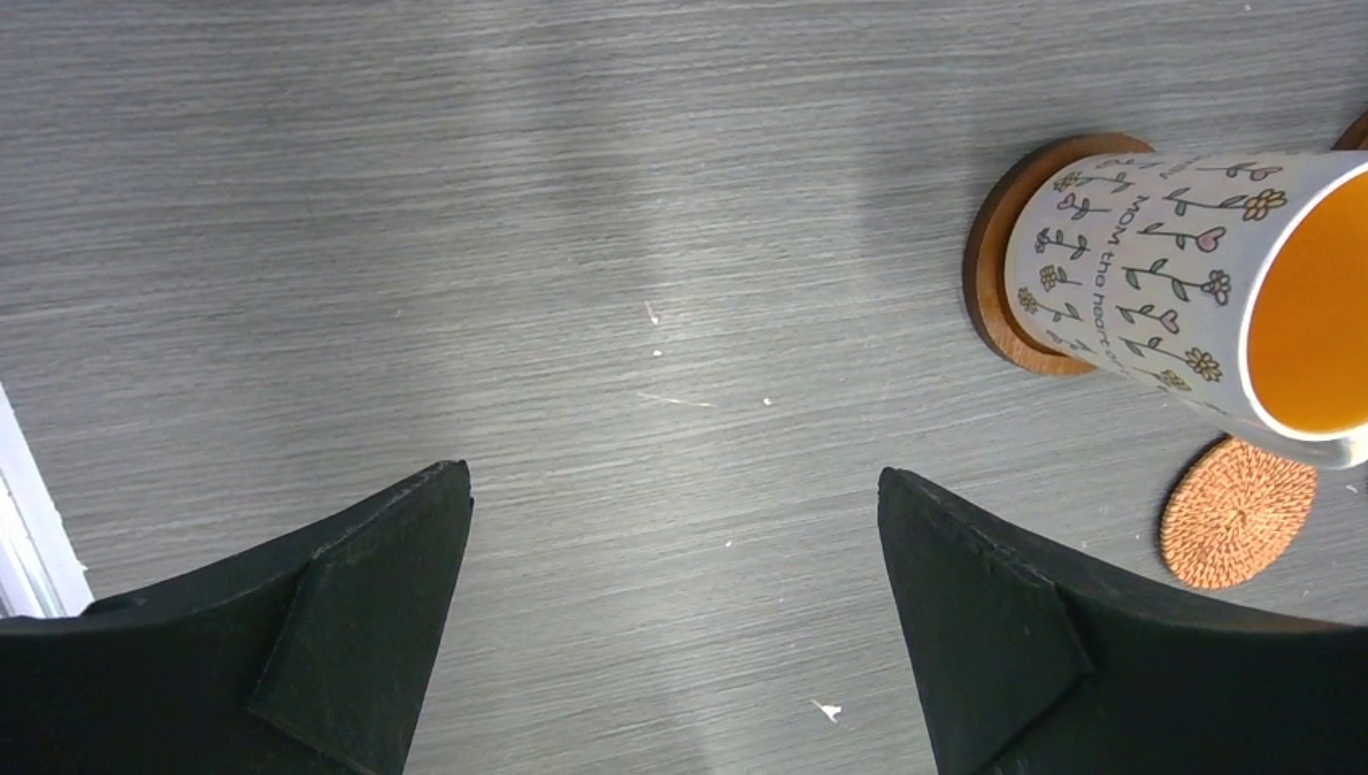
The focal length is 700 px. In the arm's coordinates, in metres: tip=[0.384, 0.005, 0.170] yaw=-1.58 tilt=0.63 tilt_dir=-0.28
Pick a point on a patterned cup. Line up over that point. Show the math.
Patterned cup: pixel (1189, 257)
Going straight down, the gripper lands at: (606, 339)
Gap right in the image ≈ 0.173 m
Gap up in the image ≈ 0.041 m
Image right, in the arm's axes = (cos(yaw), sin(yaw)) = (cos(-1.58), sin(-1.58)) = (-0.009, -1.000)
Image up, in the arm's axes = (-sin(yaw), cos(yaw)) = (1.000, -0.009)
Move = gap right × image right + gap up × image up = 0.173 × (-0.009, -1.000) + 0.041 × (1.000, -0.009) = (0.039, -0.173) m
New position = tip + move = (0.384, 0.005) + (0.039, -0.173) = (0.423, -0.168) m
Length of the move = √(0.039² + (-0.173)²) = 0.177 m
Already lined up (within 0.02 m)? 0.177 ≥ 0.02, so no
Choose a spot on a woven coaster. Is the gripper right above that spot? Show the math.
Woven coaster: pixel (1238, 507)
Going straight down, the gripper lands at: (606, 339)
Gap right in the image ≈ 0.351 m
Gap up in the image ≈ -0.108 m
Image right, in the arm's axes = (cos(yaw), sin(yaw)) = (cos(-1.58), sin(-1.58)) = (-0.009, -1.000)
Image up, in the arm's axes = (-sin(yaw), cos(yaw)) = (1.000, -0.009)
Move = gap right × image right + gap up × image up = 0.351 × (-0.009, -1.000) + (-0.108) × (1.000, -0.009) = (-0.111, -0.350) m
New position = tip + move = (0.384, 0.005) + (-0.111, -0.350) = (0.273, -0.345) m
Length of the move = √((-0.111)² + (-0.350)²) = 0.367 m
Lined up (within 0.02 m)? 0.367 ≥ 0.02, so no
